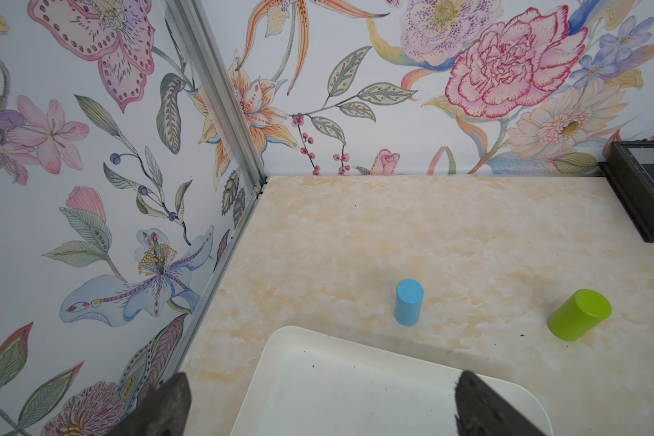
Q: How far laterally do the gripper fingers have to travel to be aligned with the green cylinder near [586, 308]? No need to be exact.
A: Right by 25 cm.
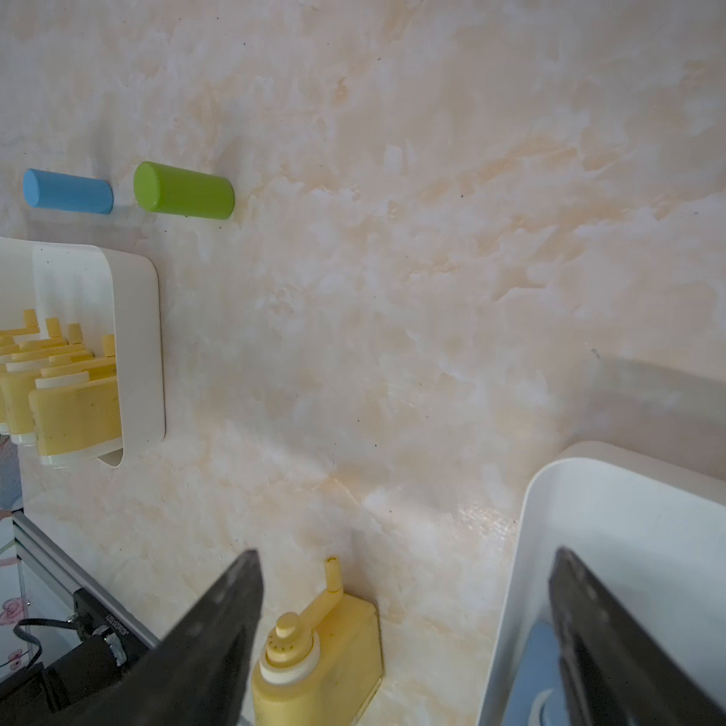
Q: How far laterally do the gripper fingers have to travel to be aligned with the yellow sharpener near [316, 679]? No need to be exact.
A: Left by 5 cm.
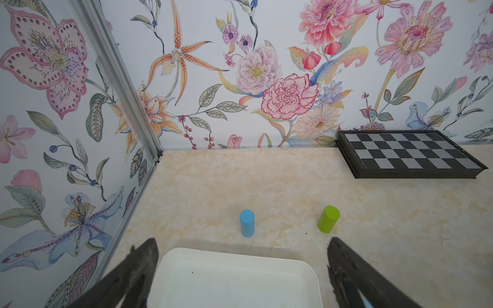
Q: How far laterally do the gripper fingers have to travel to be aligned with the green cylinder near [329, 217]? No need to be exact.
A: Right by 17 cm.
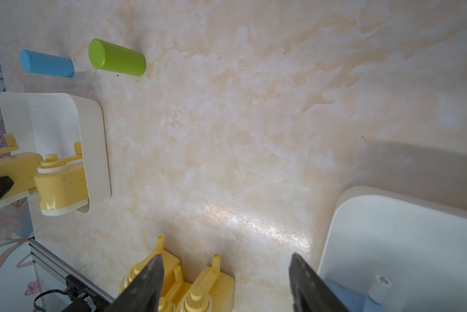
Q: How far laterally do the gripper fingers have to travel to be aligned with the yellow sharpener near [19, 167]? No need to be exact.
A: Left by 31 cm.
